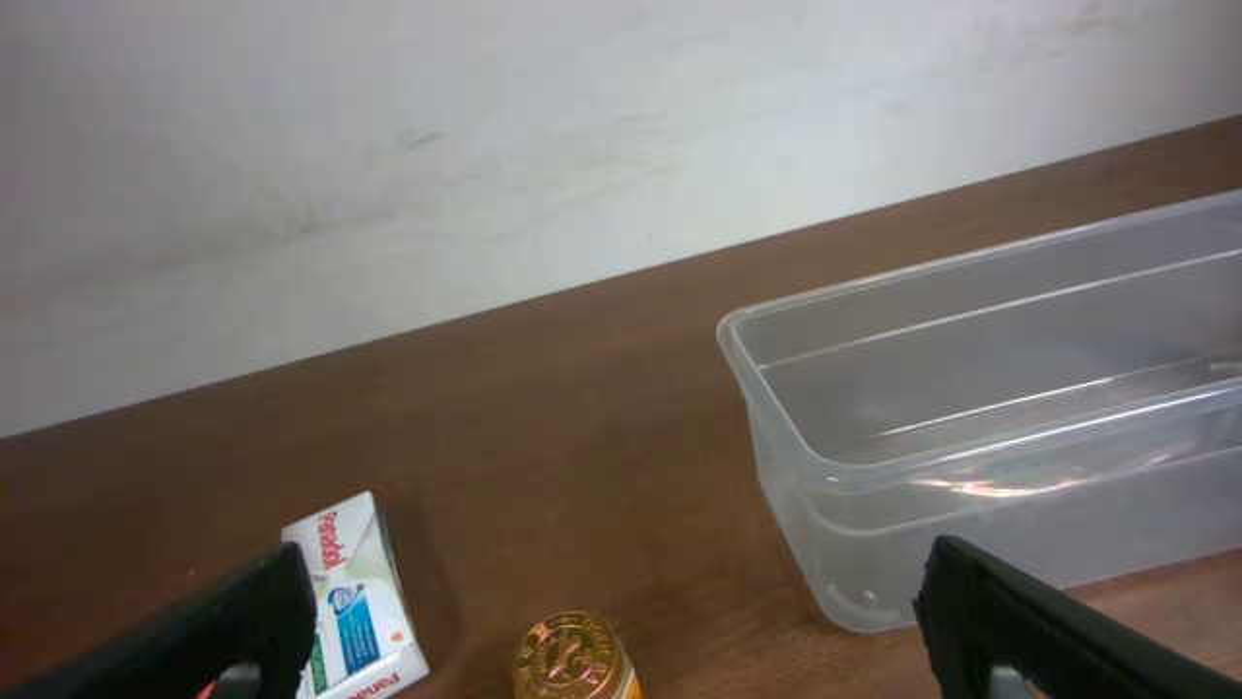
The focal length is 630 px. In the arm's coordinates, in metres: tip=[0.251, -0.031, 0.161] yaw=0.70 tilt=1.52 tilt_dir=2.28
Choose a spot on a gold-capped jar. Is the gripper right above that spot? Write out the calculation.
Gold-capped jar: at (571, 666)
Where the gripper would land: below the picture
Offset right in the picture: about -0.041 m
Offset up in the picture: about 0.070 m
Picture right, in the arm's axes = (cos(yaw), sin(yaw)) = (cos(0.70), sin(0.70)) = (0.765, 0.644)
Picture up, in the arm's axes = (-sin(yaw), cos(yaw)) = (-0.644, 0.765)
Move = offset right * picture right + offset up * picture up = -0.041 * (0.765, 0.644) + 0.070 * (-0.644, 0.765) = (-0.076, 0.027) m
Goal = tip + move = (0.251, -0.031) + (-0.076, 0.027) = (0.175, -0.004) m
Distance to move = sqrt((-0.076)^2 + 0.027^2) = 0.081 m
Lined up (within 0.02 m)? 0.081 >= 0.02, so no
